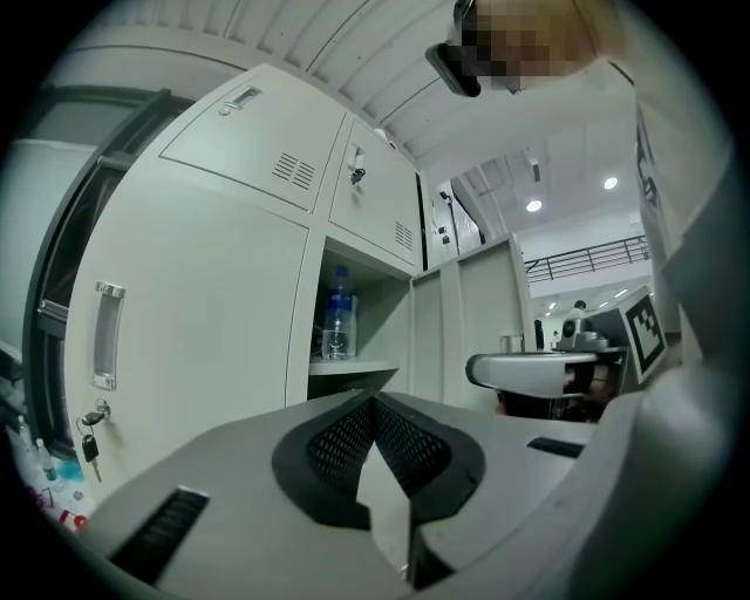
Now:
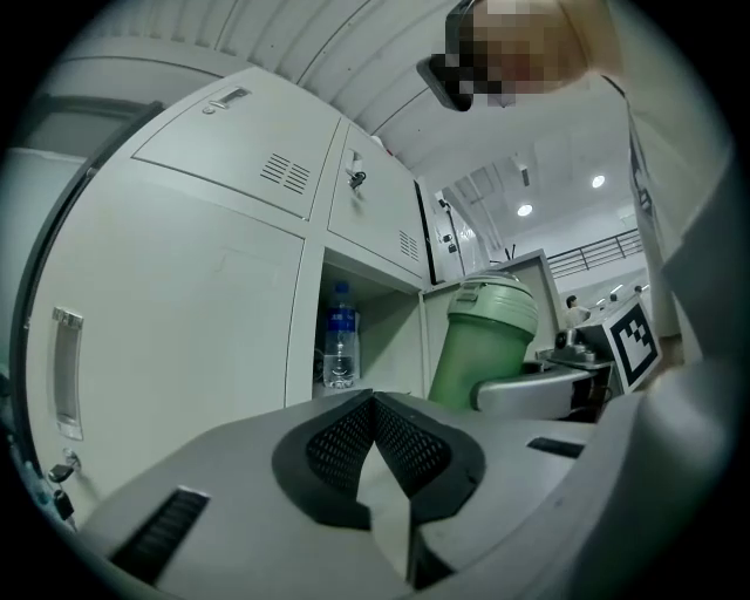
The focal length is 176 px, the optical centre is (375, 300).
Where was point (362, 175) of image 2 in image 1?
[362, 171]
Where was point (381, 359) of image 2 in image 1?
[375, 338]
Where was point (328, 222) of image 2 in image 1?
[330, 213]
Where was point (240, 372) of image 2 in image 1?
[255, 331]
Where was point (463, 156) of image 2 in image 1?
[470, 148]
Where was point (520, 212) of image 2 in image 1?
[530, 208]
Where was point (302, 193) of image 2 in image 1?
[308, 189]
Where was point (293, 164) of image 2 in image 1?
[301, 162]
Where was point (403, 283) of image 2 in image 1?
[397, 269]
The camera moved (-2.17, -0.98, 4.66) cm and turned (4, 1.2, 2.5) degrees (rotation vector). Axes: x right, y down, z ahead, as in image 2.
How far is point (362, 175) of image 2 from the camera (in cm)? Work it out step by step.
Match in image 1: (362, 171)
Lens distortion: too large to triangulate
Depth: about 28.3 cm
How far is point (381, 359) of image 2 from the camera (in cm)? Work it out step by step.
Match in image 1: (375, 338)
Lens distortion: small
Without the rotation = (375, 338) rotated by (-4, -1.2, -2.5) degrees = (373, 351)
Parallax in x = 373 - 381 = -8 px, too small to triangulate
Depth: about 46.2 cm
